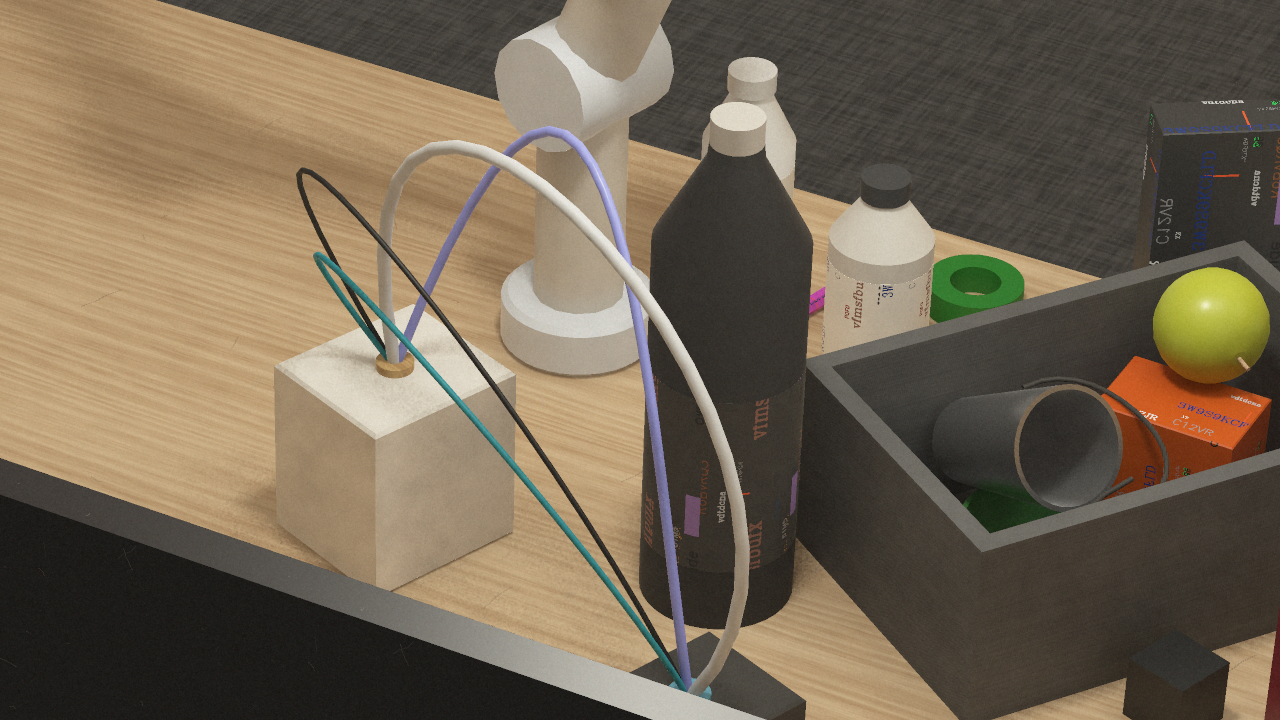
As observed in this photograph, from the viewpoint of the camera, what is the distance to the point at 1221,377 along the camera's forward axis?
103.57 inches

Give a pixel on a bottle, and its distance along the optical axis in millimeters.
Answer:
[745, 367], 2485 millimeters

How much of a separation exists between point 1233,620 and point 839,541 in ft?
0.742

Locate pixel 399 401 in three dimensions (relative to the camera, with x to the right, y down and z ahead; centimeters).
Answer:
(-13.4, 2.3, 256.2)

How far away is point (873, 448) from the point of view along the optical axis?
253.9 centimetres

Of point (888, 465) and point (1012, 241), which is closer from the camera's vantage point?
point (888, 465)

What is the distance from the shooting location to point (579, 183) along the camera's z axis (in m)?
2.729

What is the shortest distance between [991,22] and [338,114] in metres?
1.641

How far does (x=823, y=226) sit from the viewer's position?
2.936 metres

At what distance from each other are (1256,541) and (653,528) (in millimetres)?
336

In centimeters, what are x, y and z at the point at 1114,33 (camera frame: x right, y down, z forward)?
(47.1, -32.4, 455.8)

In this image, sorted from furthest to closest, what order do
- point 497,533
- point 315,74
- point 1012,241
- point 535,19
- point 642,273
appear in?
point 535,19
point 1012,241
point 315,74
point 642,273
point 497,533

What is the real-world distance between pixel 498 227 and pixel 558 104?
0.827 ft

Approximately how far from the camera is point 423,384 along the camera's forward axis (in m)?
2.577

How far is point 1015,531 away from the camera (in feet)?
8.096

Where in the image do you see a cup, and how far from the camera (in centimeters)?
[1032,445], 264.1 centimeters

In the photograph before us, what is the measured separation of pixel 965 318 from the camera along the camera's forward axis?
2637 mm

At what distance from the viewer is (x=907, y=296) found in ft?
8.994

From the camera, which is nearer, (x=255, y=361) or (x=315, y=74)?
(x=255, y=361)
